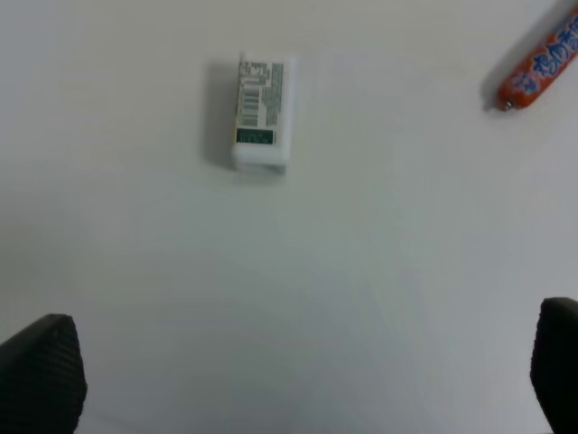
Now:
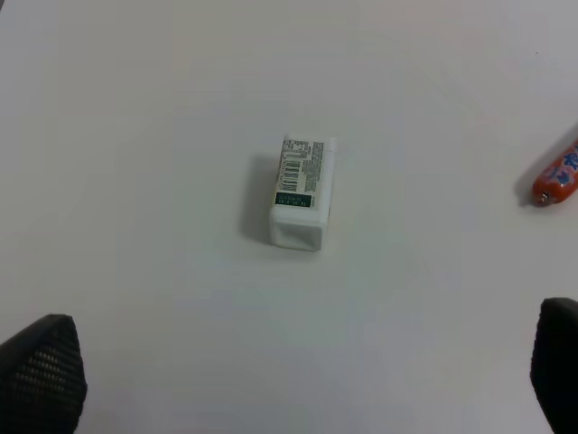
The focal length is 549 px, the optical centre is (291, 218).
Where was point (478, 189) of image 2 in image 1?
[444, 93]
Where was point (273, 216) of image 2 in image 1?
[236, 155]
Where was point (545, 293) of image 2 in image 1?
[497, 204]
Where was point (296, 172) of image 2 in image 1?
[256, 103]
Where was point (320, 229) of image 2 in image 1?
[283, 165]
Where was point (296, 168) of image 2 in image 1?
[256, 98]
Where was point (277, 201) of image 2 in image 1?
[238, 138]
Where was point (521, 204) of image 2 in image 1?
[486, 108]
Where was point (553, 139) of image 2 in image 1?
[526, 26]
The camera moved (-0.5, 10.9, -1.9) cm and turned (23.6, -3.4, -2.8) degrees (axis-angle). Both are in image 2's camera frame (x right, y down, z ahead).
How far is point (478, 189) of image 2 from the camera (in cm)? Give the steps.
In image 1: (444, 93)
Lens distortion: small
With the camera's turn undone = (444, 93) rotated by (-23.6, 3.4, 2.8) degrees = (480, 331)
Parallax in y = 331 - 189 = 142 px
Pixels from centre = 331 - 218 = 113 px
Depth = (focal length · move down - pixels from centre · move ahead) / parallax = (549 · 10.9 - 113 · (-1.9)) / 142 = (5984.1 - (-214.7)) / 142 = 6198.8 / 142 = 43.7 cm
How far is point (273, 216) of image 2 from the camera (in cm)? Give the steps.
In image 1: (236, 155)
Lens distortion: small
With the camera's turn undone = (236, 155) rotated by (-23.6, 3.4, 2.8) degrees = (265, 384)
Parallax in y = 384 - 216 = 168 px
Pixels from centre = 384 - 218 = 166 px
Depth = (focal length · move down - pixels from centre · move ahead) / parallax = (549 · 10.9 - 166 · (-1.9)) / 168 = (5984.1 - (-315.4)) / 168 = 6299.5 / 168 = 37.5 cm
